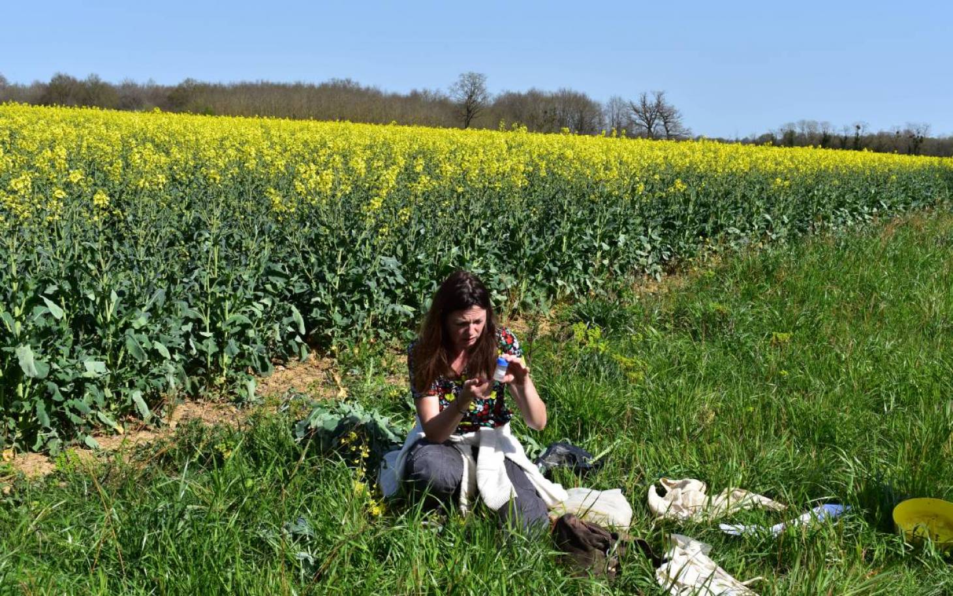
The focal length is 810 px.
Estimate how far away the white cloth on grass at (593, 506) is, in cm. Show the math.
Opposite edges: (554, 509), (630, 524)
Physical size: about 33.4 cm
Apparent size = sqrt((630 - 554)^2 + (524 - 509)^2) = 77 px
Depth = focal length * physical size / apparent size = 810 * 33.4 / 77 = 351.4 cm
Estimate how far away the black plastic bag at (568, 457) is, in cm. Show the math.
Opposite edges: (535, 462), (601, 461)
Physical size: about 32.6 cm
Apparent size = sqrt((601 - 535)^2 + (462 - 461)^2) = 66 px
Depth = focal length * physical size / apparent size = 810 * 32.6 / 66 = 400.1 cm
